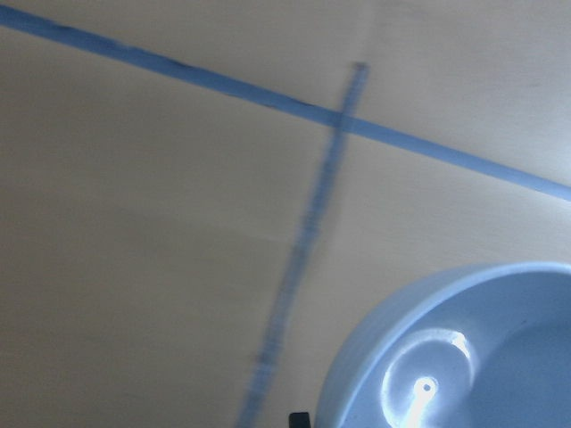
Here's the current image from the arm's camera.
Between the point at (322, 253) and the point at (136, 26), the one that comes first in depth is the point at (136, 26).
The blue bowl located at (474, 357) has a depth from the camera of 7.6 in.
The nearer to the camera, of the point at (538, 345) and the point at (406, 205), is the point at (538, 345).
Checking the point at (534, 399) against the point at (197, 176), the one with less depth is the point at (534, 399).
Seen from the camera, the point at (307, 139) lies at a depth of 9.7 in.
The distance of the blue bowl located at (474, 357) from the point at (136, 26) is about 9.2 in.
